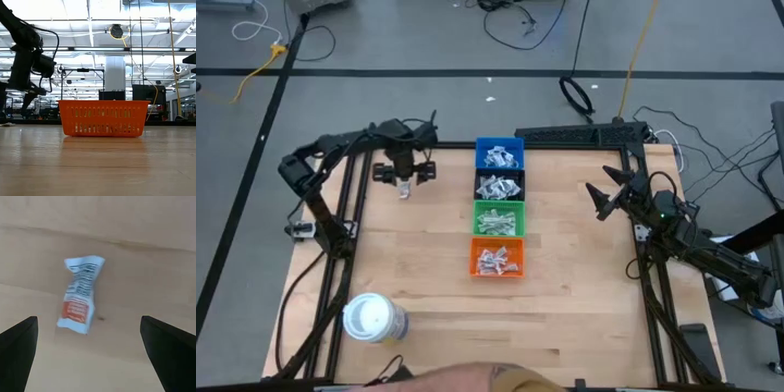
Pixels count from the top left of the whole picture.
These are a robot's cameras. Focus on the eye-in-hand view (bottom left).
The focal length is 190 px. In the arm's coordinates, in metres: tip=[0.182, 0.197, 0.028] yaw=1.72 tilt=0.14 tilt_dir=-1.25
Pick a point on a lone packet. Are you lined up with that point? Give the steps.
Lone packet: pixel (80, 294)
Where the gripper would land: (91, 295)
Error right in the image ≈ -0.009 m
Error up in the image ≈ 0.000 m
Image right, in the arm's axes = (cos(yaw), sin(yaw)) = (cos(1.72), sin(1.72)) = (-0.149, 0.989)
Image up, in the arm's axes = (-sin(yaw), cos(yaw)) = (-0.989, -0.149)
Move = error right × image right + error up × image up = -0.009 × (-0.149, 0.989) + 0.000 × (-0.989, -0.149) = (0.001, -0.009) m
Goal = tip + move = (0.182, 0.197) + (0.001, -0.009) = (0.183, 0.188) m
Distance to move = √(0.001² + (-0.009)²) = 0.009 m
Lined up (within 0.02 m)? 0.009 < 0.02, so yes
